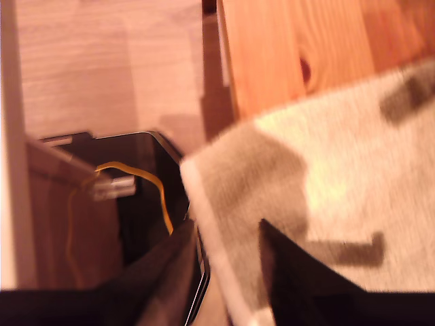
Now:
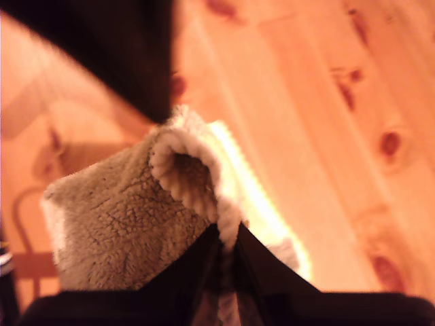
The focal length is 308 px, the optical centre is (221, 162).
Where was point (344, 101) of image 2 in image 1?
out of view
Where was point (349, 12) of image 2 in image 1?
out of view
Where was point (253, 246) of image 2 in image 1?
on the gripper
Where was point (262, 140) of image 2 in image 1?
out of view
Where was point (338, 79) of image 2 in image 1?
out of view
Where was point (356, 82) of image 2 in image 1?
out of view
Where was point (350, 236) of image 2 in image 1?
out of view
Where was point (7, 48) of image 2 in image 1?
out of view
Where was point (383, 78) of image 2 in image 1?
out of view
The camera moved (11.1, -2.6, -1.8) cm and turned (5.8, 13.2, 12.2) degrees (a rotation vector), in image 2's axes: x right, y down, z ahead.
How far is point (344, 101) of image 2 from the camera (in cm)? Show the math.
In image 1: out of view, so can't triangulate
Depth by eye ≈ 27.8 cm
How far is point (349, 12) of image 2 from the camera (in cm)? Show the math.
In image 1: out of view, so can't triangulate
Depth by eye ≈ 30.4 cm
